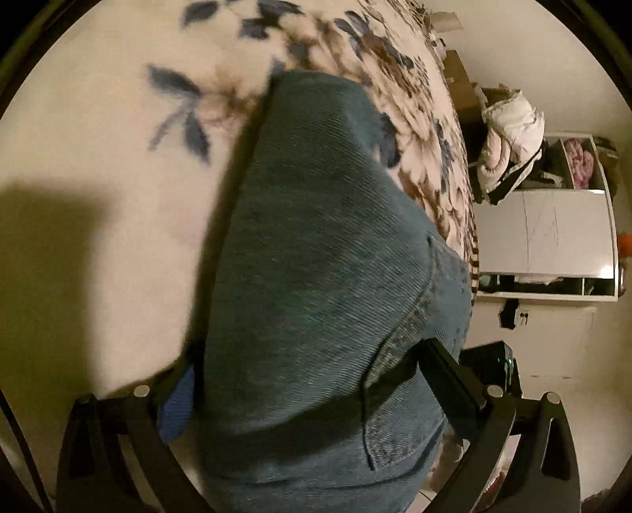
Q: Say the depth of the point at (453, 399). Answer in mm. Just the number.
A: 70
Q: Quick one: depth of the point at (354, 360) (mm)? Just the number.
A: 81
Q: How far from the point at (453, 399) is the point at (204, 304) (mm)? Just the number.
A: 100
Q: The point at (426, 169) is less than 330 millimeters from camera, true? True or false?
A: true
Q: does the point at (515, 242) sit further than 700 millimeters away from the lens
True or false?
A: true
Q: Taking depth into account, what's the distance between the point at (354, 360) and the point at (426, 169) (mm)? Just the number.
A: 243
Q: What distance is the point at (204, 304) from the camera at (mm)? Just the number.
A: 82
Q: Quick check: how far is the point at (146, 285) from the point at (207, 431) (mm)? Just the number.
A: 62
